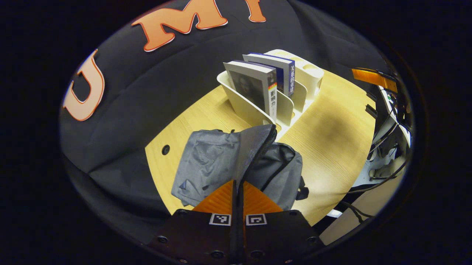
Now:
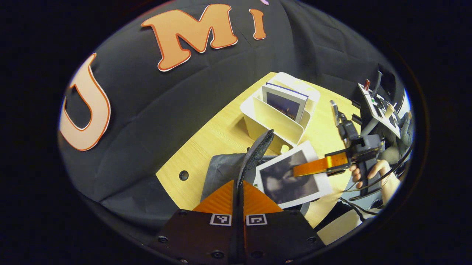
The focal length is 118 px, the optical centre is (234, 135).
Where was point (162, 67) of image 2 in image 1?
[147, 49]
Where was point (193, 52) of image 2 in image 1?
[177, 33]
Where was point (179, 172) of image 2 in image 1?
[163, 147]
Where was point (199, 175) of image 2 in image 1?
[178, 150]
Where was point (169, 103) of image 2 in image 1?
[155, 78]
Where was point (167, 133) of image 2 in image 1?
[154, 106]
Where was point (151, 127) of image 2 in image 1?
[139, 99]
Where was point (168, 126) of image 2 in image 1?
[155, 99]
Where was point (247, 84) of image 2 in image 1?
hidden
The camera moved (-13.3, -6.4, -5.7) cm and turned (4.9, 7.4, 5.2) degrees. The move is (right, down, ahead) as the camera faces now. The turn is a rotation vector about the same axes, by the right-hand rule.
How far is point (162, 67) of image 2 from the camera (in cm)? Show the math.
Same point in image 1: (147, 49)
Lens distortion: too large to triangulate
Depth by eye ≈ 24.6 cm
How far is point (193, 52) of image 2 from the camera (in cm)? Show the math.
Same point in image 1: (177, 33)
Lens distortion: too large to triangulate
Depth by eye ≈ 28.5 cm
